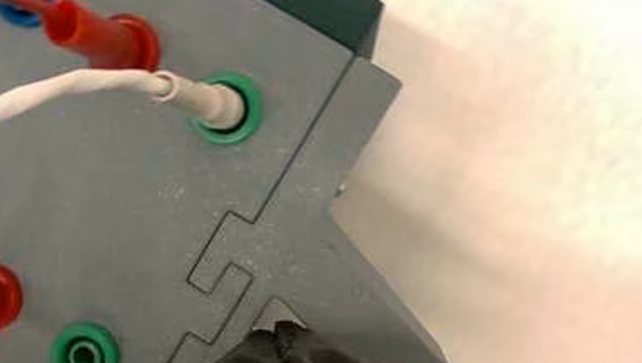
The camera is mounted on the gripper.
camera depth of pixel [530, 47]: 0.213 metres.
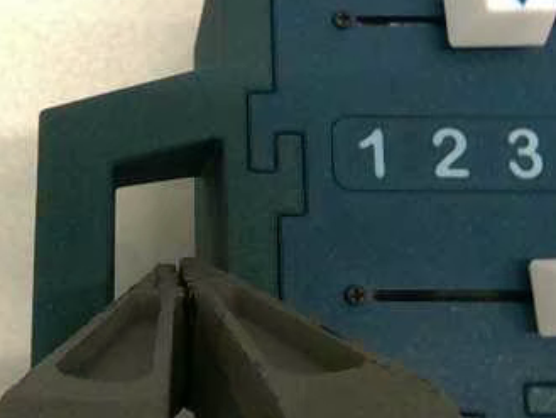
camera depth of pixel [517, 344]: 0.156 metres.
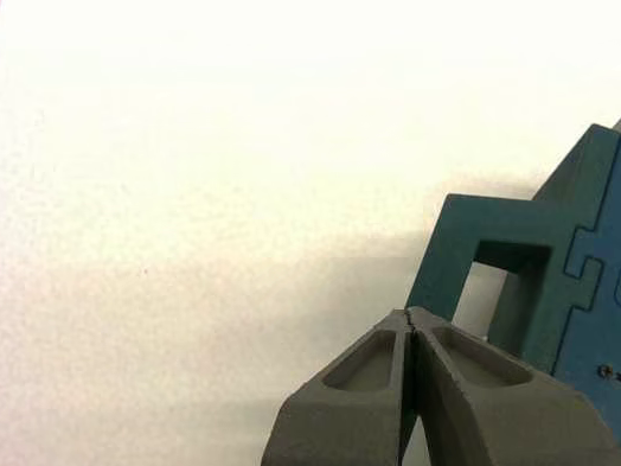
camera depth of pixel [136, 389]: 0.246 metres.
